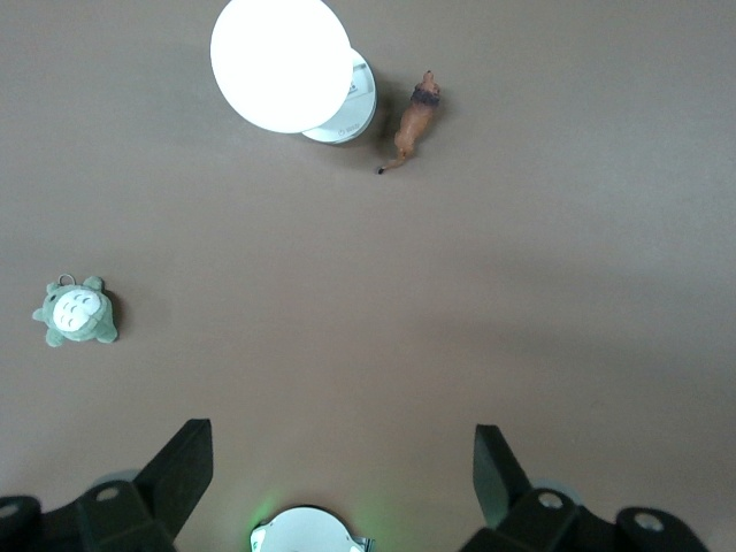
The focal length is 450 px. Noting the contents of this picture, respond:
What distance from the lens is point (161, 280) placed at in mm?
650

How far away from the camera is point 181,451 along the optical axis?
0.417 feet

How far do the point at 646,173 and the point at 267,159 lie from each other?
504mm

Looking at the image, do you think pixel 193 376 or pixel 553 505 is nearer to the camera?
pixel 553 505

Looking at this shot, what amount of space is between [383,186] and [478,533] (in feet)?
1.791

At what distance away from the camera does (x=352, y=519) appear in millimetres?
721

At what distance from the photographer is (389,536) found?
28.51 inches

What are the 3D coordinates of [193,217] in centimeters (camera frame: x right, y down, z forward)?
(-25.1, -8.9, 62.6)

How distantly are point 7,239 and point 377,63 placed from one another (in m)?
0.588

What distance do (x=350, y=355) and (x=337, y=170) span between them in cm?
26.6

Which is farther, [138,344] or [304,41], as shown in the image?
[138,344]

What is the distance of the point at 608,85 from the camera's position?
560 millimetres

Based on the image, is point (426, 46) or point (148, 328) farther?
point (148, 328)

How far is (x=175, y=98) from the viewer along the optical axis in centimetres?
59.1

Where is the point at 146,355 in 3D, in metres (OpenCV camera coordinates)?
(-0.345, 0.115, 0.679)

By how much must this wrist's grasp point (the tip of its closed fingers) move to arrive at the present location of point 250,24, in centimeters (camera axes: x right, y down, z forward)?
(-8.7, -26.8, 19.1)

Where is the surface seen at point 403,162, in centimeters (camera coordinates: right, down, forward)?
(4.2, -15.7, 59.3)

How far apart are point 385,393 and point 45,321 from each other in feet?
1.673

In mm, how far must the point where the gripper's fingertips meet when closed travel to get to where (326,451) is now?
573

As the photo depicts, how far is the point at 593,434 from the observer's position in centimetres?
66.3

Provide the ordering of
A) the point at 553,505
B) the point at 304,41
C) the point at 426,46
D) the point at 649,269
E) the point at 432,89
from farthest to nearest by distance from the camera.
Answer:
the point at 649,269, the point at 426,46, the point at 432,89, the point at 304,41, the point at 553,505

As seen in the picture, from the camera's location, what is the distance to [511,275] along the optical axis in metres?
0.619

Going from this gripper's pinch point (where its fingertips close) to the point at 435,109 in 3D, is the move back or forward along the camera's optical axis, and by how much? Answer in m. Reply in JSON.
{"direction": "forward", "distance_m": 0.359}

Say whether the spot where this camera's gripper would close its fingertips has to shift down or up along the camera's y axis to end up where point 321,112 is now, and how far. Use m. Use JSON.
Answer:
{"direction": "up", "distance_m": 0.207}

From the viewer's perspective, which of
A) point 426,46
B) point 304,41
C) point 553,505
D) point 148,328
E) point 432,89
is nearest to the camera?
point 553,505

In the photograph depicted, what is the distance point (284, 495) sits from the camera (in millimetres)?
718

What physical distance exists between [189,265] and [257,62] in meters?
0.363
